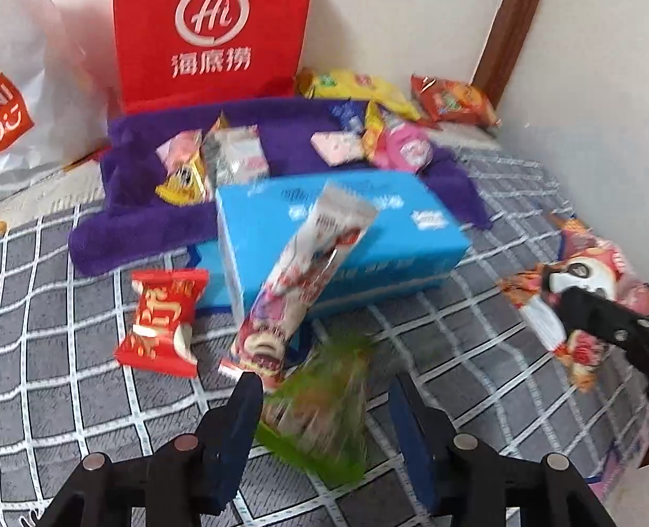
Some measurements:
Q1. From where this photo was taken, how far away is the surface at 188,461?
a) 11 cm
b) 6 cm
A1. b

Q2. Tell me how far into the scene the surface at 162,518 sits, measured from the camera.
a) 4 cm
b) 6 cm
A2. a

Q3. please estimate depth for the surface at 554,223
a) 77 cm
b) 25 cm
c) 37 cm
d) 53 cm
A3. c

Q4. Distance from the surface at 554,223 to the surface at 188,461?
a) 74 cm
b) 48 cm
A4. b

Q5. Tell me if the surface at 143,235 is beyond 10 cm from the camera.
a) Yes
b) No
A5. a

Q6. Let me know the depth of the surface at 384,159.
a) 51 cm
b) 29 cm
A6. b

